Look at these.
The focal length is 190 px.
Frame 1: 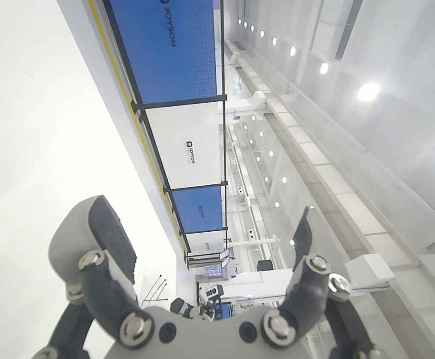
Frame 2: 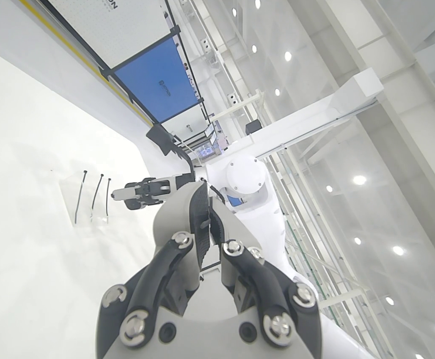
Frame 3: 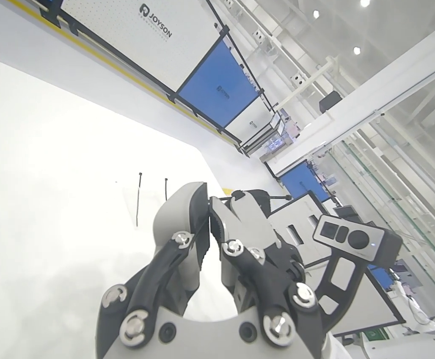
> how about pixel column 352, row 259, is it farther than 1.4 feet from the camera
no
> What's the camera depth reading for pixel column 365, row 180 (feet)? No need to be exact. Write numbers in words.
thirteen feet
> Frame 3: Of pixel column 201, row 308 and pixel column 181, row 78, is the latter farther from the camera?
yes
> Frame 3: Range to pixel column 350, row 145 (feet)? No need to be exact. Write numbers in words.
thirteen feet
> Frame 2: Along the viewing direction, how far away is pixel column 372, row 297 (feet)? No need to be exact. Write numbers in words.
thirteen feet
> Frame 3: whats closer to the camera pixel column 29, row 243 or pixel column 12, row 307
pixel column 12, row 307
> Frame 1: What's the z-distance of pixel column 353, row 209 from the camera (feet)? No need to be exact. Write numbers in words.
ten feet
